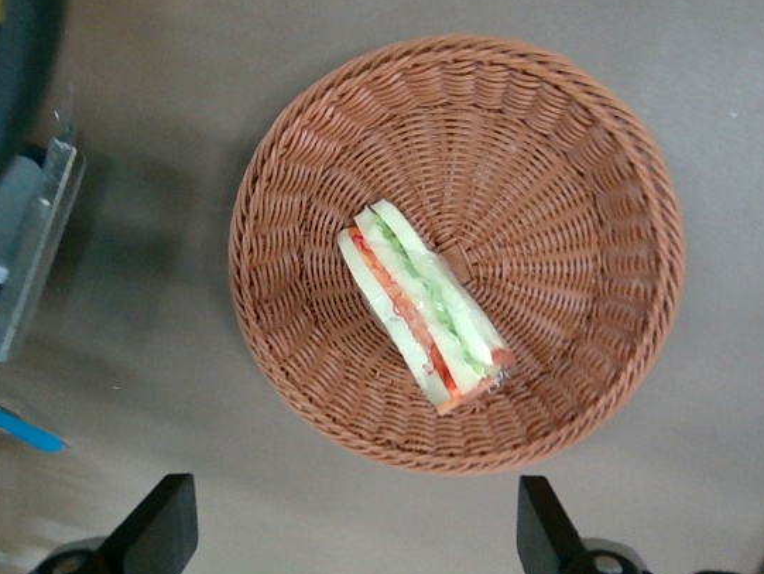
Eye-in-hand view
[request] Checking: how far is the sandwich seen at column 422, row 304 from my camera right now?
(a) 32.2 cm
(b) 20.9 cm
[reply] a
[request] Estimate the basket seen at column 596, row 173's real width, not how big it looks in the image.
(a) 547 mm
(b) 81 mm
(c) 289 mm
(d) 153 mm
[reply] c
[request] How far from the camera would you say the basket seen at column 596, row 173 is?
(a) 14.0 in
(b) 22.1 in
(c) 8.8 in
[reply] a
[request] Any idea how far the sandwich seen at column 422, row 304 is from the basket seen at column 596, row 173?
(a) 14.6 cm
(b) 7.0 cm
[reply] a
